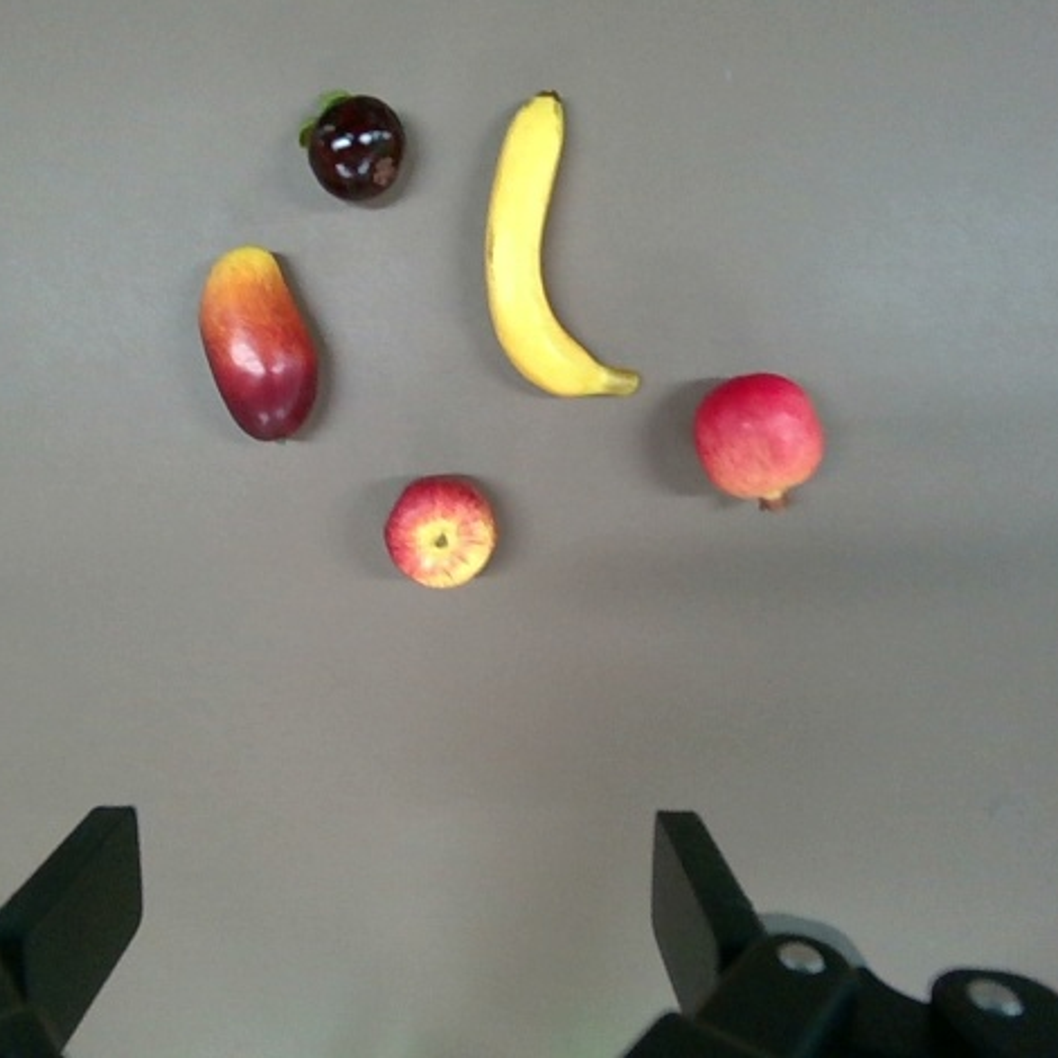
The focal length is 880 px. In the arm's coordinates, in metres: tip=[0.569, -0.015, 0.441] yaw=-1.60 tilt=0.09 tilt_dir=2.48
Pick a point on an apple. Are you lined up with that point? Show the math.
Apple: pixel (444, 532)
Where the gripper would land: (467, 527)
Offset right in the picture: about -0.014 m
Offset up in the picture: about -0.003 m
Picture right, in the arm's axes = (cos(yaw), sin(yaw)) = (cos(-1.60), sin(-1.60)) = (-0.029, -1.000)
Picture up, in the arm's axes = (-sin(yaw), cos(yaw)) = (1.000, -0.029)
Move = offset right * picture right + offset up * picture up = -0.014 * (-0.029, -1.000) + (-0.003) * (1.000, -0.029) = (-0.003, 0.014) m
New position = tip + move = (0.569, -0.015) + (-0.003, 0.014) = (0.566, -0.001) m
Length of the move = sqrt((-0.003)^2 + 0.014^2) = 0.014 m
Lined up (within 0.02 m)? 0.014 < 0.02, so yes
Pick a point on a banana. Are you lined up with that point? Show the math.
Banana: pixel (530, 259)
Where the gripper would land: (467, 527)
Offset right in the picture: about 0.040 m
Offset up in the picture: about 0.163 m
Picture right, in the arm's axes = (cos(yaw), sin(yaw)) = (cos(-1.60), sin(-1.60)) = (-0.029, -1.000)
Picture up, in the arm's axes = (-sin(yaw), cos(yaw)) = (1.000, -0.029)
Move = offset right * picture right + offset up * picture up = 0.040 * (-0.029, -1.000) + 0.163 * (1.000, -0.029) = (0.162, -0.045) m
New position = tip + move = (0.569, -0.015) + (0.162, -0.045) = (0.731, -0.060) m
Length of the move = sqrt(0.162^2 + (-0.045)^2) = 0.168 m
Lined up (within 0.02 m)? 0.168 >= 0.02, so no
